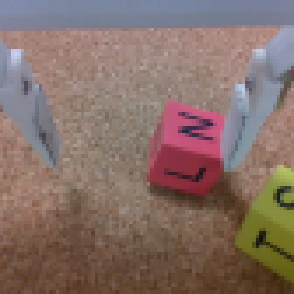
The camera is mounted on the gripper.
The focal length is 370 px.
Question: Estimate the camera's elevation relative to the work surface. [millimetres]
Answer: 168 mm

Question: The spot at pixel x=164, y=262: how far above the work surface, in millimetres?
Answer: 0 mm

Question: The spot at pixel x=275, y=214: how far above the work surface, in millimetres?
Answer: 34 mm

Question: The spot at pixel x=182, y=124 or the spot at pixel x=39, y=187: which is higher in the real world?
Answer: The spot at pixel x=182, y=124

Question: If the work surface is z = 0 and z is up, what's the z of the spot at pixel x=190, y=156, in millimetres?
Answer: 34 mm

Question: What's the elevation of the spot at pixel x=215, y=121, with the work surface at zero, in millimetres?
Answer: 38 mm

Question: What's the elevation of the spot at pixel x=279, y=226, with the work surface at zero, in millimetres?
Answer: 32 mm

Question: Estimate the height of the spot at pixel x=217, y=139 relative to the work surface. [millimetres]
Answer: 37 mm

